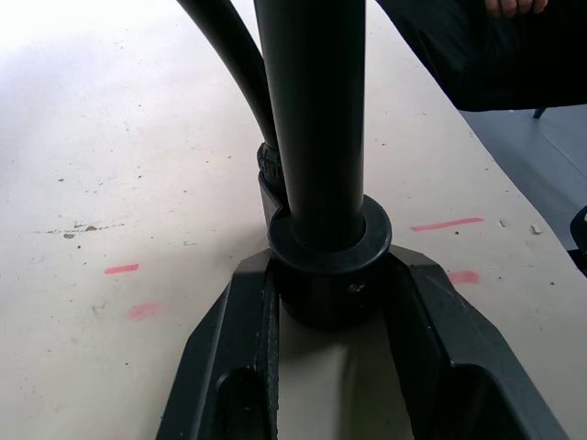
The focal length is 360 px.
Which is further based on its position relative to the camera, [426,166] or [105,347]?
[426,166]

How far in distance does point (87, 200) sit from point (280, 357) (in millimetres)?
106

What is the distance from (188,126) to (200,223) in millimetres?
69

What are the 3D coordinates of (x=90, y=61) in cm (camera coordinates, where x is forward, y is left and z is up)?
(25.0, 14.4, 11.1)

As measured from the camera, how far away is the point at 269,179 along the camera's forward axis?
92 mm

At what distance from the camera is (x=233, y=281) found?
75 mm

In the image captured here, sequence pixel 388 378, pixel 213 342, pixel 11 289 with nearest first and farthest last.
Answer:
pixel 213 342 → pixel 388 378 → pixel 11 289

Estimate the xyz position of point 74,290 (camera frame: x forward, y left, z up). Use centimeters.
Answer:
(11.5, 7.1, -2.3)

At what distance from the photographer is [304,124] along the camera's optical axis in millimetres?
60

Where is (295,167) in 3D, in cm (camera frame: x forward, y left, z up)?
(6.7, 0.0, 1.0)

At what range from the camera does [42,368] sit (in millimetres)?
97

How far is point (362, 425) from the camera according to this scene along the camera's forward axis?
79 millimetres

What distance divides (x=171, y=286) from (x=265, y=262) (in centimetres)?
4.4

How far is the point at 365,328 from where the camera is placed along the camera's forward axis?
95 mm

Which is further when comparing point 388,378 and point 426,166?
point 426,166

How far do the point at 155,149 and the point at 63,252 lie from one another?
61 millimetres

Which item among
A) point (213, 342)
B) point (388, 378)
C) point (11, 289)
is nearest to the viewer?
point (213, 342)

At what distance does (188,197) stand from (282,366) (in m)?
0.077

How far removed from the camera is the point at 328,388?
8.5cm

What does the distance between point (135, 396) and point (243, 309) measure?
4.7cm

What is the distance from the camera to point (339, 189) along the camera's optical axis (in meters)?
0.069

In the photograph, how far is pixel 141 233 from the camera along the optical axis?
129mm

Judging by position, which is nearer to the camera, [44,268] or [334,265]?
[334,265]
